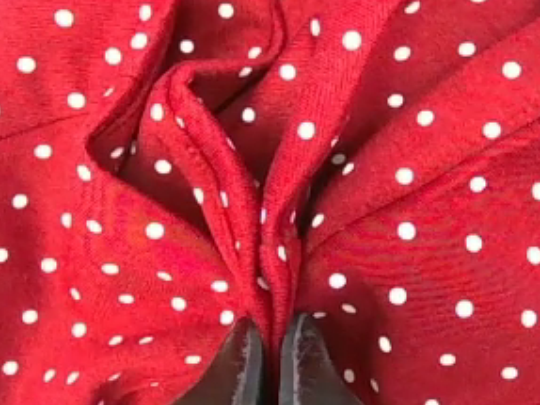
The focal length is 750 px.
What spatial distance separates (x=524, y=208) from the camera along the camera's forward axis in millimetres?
130

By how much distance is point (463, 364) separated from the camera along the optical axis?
5.36 inches

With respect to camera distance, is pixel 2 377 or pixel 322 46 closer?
pixel 322 46

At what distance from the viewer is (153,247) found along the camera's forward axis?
142mm

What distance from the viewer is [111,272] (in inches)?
5.82

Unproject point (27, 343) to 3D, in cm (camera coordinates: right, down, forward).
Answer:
(-5.2, 3.0, 15.9)

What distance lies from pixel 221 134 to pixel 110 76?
1.06 inches

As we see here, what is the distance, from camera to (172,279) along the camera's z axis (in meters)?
0.14

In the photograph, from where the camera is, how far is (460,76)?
13.1cm

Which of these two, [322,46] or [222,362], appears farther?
[322,46]

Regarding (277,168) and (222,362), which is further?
(277,168)

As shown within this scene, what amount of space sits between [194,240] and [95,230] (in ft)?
0.07

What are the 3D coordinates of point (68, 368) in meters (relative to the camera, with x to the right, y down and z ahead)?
(-0.042, 0.035, 0.156)

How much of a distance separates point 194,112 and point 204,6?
0.082 feet

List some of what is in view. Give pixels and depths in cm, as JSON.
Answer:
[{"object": "polka-dot skirt", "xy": [490, 194], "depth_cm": 13.0}]

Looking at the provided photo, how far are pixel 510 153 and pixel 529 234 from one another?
0.60 inches

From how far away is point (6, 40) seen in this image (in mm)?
145

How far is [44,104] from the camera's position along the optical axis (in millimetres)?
148
